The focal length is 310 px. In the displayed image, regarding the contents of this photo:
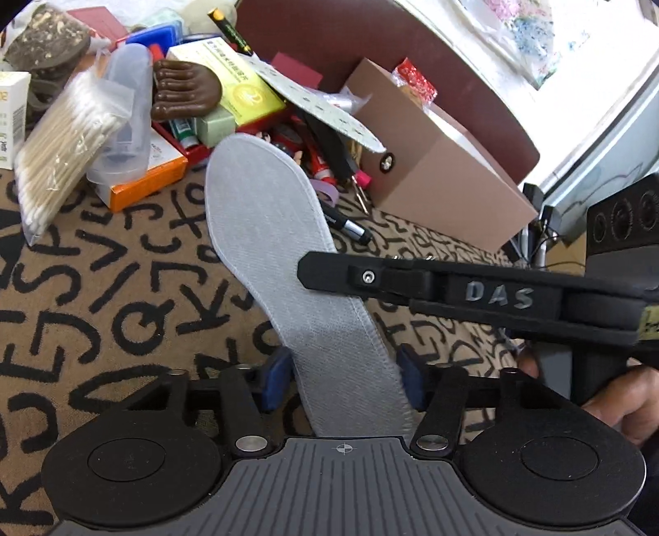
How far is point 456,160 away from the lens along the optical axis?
302mm

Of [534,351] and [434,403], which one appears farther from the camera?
[534,351]

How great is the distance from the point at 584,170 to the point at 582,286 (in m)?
1.233

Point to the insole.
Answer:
[264, 206]

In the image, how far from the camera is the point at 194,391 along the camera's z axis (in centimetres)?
8.7

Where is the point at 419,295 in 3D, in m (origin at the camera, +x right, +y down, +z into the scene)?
(0.025, 0.005, 0.095)

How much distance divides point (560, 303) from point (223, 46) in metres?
0.339

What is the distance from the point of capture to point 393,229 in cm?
33.4

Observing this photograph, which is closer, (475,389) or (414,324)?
(475,389)

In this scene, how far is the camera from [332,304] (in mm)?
130

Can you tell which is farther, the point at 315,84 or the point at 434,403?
the point at 315,84

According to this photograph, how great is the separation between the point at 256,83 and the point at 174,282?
206 mm

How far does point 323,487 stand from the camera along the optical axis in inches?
1.84

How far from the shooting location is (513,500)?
0.125ft

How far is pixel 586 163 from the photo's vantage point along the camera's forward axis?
0.825 m

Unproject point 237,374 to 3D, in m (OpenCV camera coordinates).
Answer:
(-0.034, 0.031, 0.094)

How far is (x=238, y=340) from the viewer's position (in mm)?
155

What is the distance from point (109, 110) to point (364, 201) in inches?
10.99
